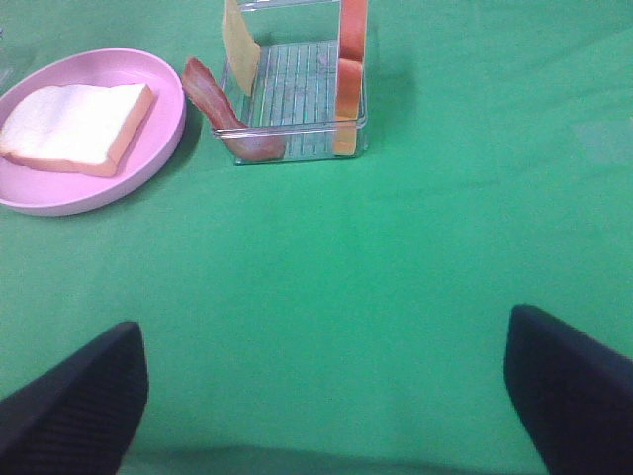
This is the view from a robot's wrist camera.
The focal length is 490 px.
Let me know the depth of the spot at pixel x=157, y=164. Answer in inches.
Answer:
17.3 inches
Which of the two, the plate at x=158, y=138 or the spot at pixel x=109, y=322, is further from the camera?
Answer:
the plate at x=158, y=138
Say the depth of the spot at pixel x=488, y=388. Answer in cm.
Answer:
30.8 centimeters
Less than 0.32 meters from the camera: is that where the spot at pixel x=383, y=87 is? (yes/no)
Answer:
no
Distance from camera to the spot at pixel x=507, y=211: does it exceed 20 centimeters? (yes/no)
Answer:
yes
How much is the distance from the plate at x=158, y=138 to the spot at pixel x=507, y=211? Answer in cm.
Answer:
31.3 centimeters
